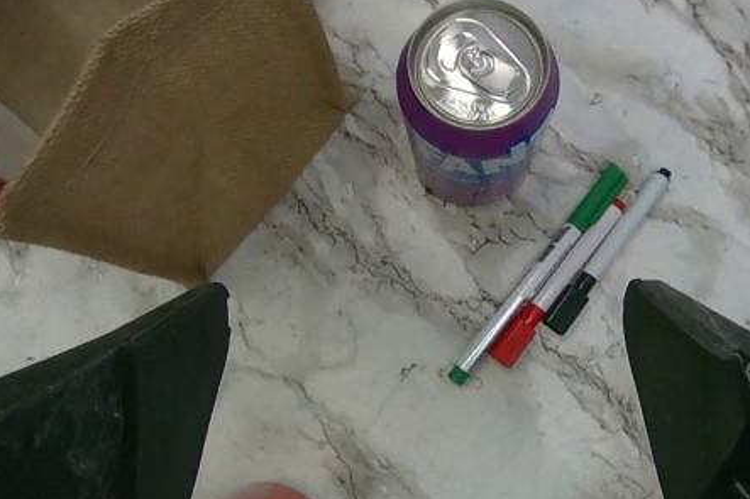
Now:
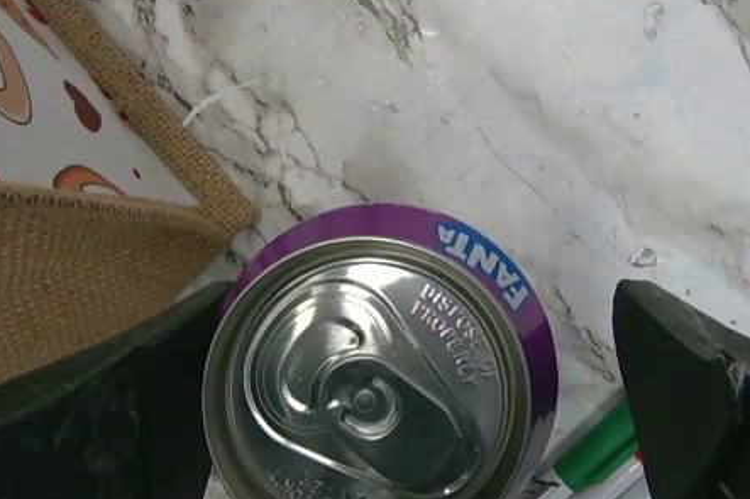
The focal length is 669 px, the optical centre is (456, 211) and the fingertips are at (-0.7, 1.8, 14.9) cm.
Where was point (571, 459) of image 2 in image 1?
[576, 214]
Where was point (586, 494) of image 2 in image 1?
[589, 233]
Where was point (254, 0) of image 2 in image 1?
out of view
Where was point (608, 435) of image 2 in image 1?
[594, 196]
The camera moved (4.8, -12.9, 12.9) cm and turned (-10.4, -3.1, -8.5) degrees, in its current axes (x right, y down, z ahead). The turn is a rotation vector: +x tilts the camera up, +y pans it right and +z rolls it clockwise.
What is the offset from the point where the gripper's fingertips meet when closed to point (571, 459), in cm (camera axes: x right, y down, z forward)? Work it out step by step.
Same point in image 1: (576, 214)
Lens distortion: small
Without the rotation = (576, 214) rotated by (10.4, 3.1, 8.5) degrees = (623, 112)
Parallax in y = 112 - 459 = -347 px
Pixels from centre = 112 - 211 = -99 px
Depth = (focal length * move down - pixels from centre * move ahead) / parallax = (669 * (-12.9) - (-99) * 12.9) / (-347) = (-8630.1 - (-1277.1)) / (-347) = -7353 / (-347) = 21.2 cm
Right of the camera = (x - centre x) * depth / focal length = (571 - 456) * 21.2 / 669 = 3.6 cm
Down from the camera = (y - centre y) * depth / focal length = (459 - 211) * 21.2 / 669 = 7.9 cm
Offset = (right, down, depth) - fingertips = (3.6, 7.9, 21.2) - (-0.7, 1.8, 14.9) = (4.3, 6.1, 6.3) cm
Between the fingers? no
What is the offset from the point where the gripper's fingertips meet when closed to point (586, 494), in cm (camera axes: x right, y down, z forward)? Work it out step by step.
Same point in image 1: (589, 233)
Lens distortion: small
Without the rotation = (589, 233) rotated by (10.4, 3.1, 8.5) degrees = (633, 133)
Parallax in y = 133 - 494 = -361 px
Pixels from centre = 133 - 211 = -78 px
Depth = (focal length * move down - pixels from centre * move ahead) / parallax = (669 * (-12.9) - (-78) * 12.9) / (-361) = (-8630.1 - (-1006.2)) / (-361) = -7623.9 / (-361) = 21.1 cm
Right of the camera = (x - centre x) * depth / focal length = (586 - 456) * 21.1 / 669 = 4.1 cm
Down from the camera = (y - centre y) * depth / focal length = (494 - 211) * 21.1 / 669 = 8.9 cm
Offset = (right, down, depth) - fingertips = (4.1, 8.9, 21.1) - (-0.7, 1.8, 14.9) = (4.8, 7.1, 6.2) cm
Between the fingers? no
